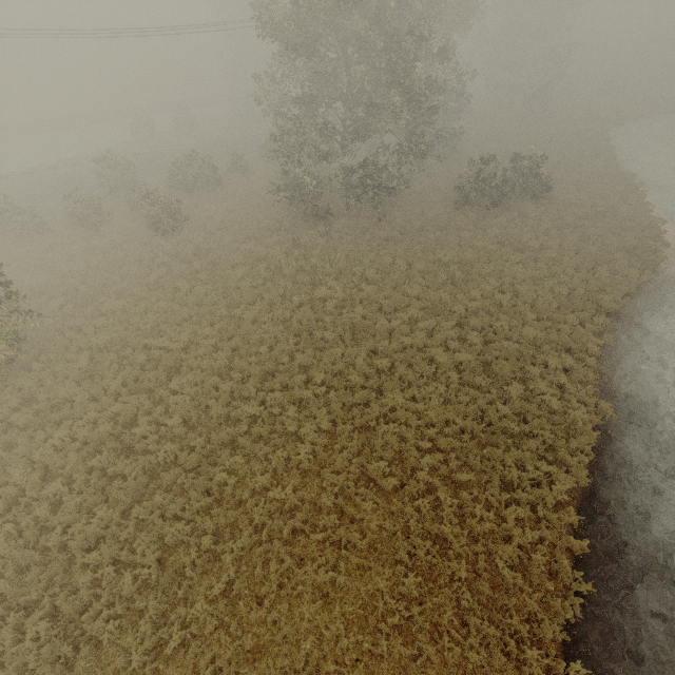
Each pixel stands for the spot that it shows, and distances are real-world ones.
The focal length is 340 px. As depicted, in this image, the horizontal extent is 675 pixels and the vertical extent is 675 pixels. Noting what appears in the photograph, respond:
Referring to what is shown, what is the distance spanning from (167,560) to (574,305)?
19272 millimetres

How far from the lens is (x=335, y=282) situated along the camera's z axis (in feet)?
59.8

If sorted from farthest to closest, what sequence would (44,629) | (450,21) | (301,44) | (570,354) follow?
(450,21)
(301,44)
(570,354)
(44,629)

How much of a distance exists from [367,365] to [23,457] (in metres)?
13.0

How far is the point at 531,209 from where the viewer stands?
24.4 m

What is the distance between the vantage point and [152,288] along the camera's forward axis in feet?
62.8

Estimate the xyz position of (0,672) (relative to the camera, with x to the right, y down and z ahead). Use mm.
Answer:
(-7952, 7903, 7965)

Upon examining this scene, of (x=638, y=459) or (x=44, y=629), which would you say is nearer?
(x=44, y=629)

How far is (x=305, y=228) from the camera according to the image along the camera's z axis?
77.8ft

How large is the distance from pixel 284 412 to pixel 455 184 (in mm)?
25636

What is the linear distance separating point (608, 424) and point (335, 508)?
1015cm

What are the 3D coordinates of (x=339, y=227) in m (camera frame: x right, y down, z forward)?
(0.11, -7.55, 23.11)

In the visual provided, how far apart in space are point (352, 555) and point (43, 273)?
24.2 metres

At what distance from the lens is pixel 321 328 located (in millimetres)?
16344

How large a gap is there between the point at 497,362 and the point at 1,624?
1687 cm

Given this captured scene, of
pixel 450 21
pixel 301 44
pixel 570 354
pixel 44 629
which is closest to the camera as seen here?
pixel 44 629

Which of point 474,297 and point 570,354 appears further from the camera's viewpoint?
point 474,297

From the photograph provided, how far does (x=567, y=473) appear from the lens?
35.7 feet

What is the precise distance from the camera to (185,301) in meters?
18.1

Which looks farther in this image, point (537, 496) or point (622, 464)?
point (622, 464)
